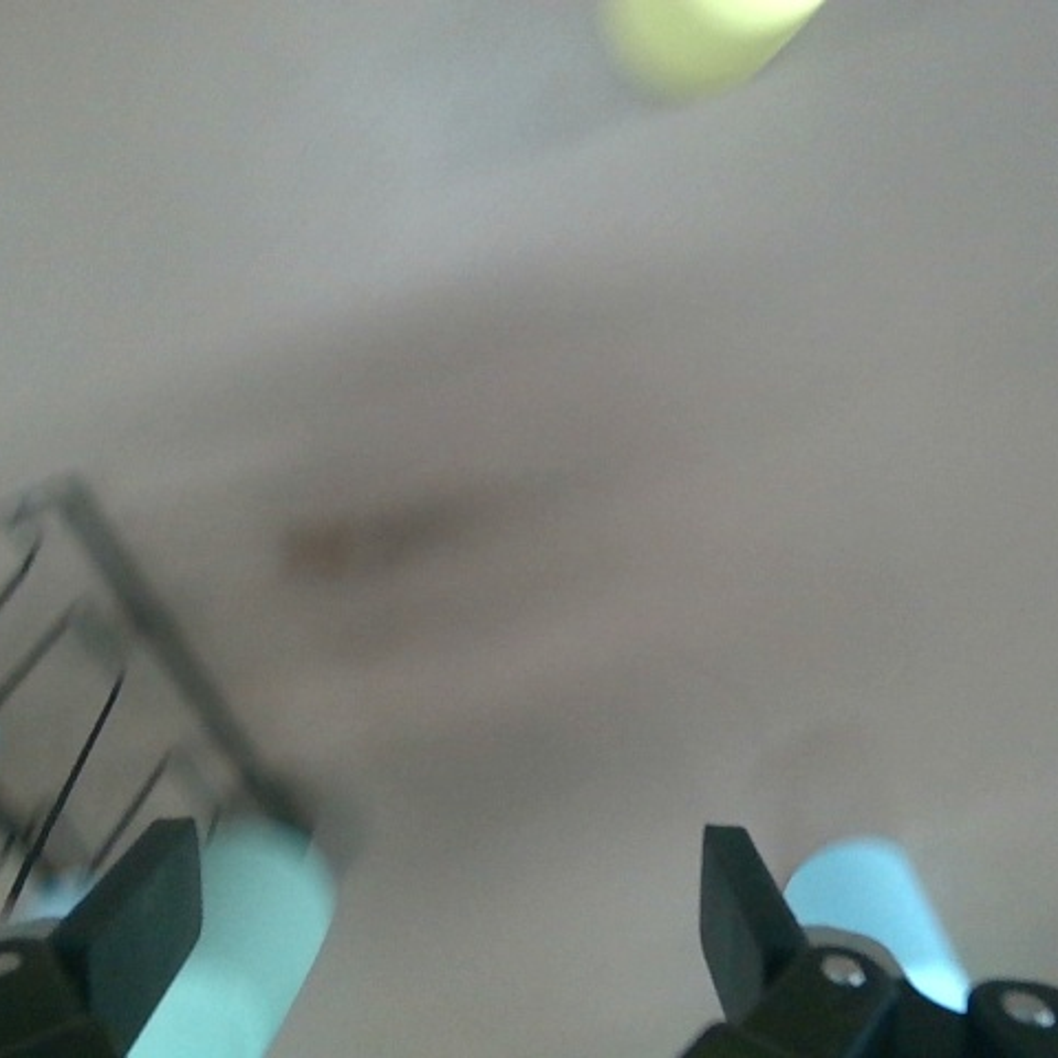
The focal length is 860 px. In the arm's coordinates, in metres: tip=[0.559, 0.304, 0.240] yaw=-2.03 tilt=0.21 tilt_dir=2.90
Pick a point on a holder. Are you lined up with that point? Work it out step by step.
Holder: at (3, 662)
Spot straight below the gripper: (460, 495)
Offset right in the image: about -0.224 m
Offset up in the image: about -0.077 m
Image right, in the arm's axes = (cos(yaw), sin(yaw)) = (cos(-2.03), sin(-2.03)) = (-0.443, -0.896)
Image up, in the arm's axes = (-sin(yaw), cos(yaw)) = (0.896, -0.443)
Move = offset right * image right + offset up * image up = -0.224 * (-0.443, -0.896) + (-0.077) * (0.896, -0.443) = (0.030, 0.235) m
Target = tip + move = (0.559, 0.304) + (0.030, 0.235) = (0.589, 0.539) m
Length of the move = sqrt(0.030^2 + 0.235^2) = 0.237 m
Lined up (within 0.02 m)? 0.237 >= 0.02, so no
